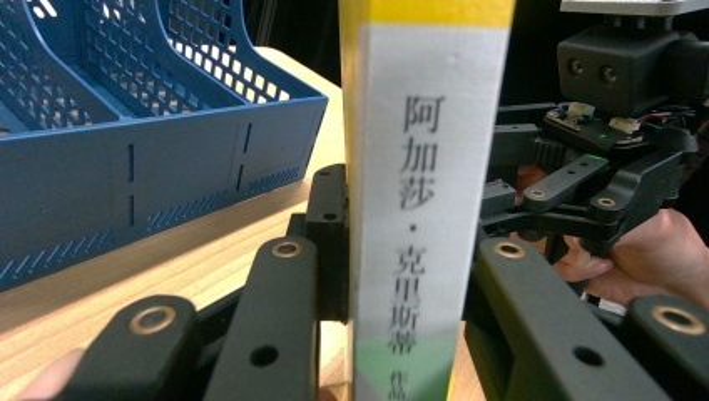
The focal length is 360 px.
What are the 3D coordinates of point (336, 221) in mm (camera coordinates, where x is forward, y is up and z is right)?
(84, -5, -4)

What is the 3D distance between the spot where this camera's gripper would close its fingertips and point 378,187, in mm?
62

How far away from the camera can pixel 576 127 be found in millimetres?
178

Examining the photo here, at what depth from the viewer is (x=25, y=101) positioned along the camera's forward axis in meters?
0.268

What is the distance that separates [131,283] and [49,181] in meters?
0.074

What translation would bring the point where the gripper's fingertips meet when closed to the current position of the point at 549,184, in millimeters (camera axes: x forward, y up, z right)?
(37, 9, 70)

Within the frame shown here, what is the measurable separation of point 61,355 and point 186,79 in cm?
20.4

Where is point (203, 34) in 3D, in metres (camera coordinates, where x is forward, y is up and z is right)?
(0.381, 0.176, -0.160)

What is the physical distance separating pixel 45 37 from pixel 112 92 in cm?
8.3

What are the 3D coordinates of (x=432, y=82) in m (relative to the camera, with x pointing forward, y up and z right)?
(0.044, 0.014, 0.009)

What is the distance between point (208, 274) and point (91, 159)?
0.098m

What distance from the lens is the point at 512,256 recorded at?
73 mm

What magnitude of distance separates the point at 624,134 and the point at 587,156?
0.019 meters

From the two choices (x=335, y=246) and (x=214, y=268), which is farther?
(x=214, y=268)

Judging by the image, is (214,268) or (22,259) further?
(214,268)

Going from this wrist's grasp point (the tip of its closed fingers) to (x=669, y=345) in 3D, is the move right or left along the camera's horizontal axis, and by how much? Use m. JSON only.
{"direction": "right", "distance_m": 0.035}

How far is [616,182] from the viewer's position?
0.468 feet

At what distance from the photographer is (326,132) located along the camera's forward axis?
464mm

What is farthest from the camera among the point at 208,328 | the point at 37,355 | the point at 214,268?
the point at 214,268

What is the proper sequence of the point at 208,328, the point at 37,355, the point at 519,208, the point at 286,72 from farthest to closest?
the point at 286,72
the point at 37,355
the point at 519,208
the point at 208,328

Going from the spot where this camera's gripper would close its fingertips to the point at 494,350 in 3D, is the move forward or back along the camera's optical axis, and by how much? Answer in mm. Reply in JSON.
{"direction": "back", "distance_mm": 42}

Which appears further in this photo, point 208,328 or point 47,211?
point 47,211

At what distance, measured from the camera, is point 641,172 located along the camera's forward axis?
0.140 meters

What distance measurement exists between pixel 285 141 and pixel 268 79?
8.5 cm

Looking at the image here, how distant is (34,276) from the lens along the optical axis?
0.197 m

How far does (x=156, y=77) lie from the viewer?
30.7 centimetres

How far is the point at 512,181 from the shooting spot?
21.1cm
